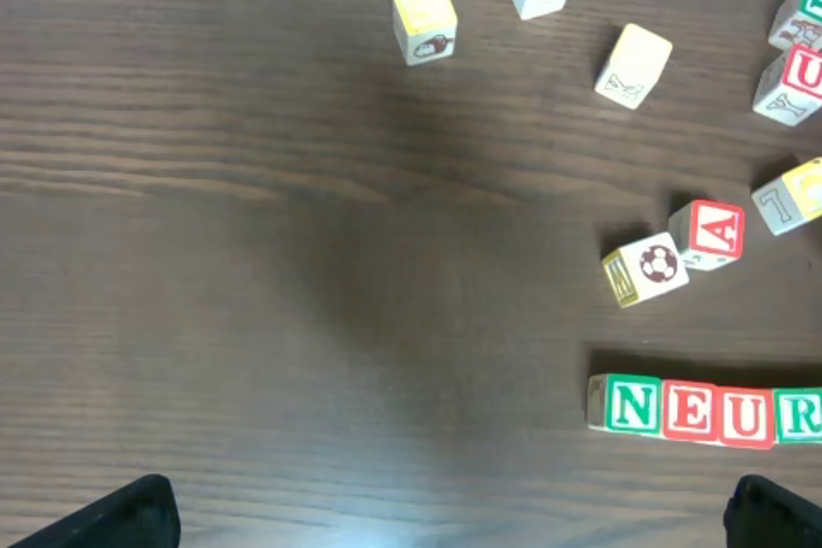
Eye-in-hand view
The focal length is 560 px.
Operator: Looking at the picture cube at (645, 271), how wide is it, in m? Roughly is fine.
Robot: About 0.04m.
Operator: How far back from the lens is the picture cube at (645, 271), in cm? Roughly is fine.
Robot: About 30cm.
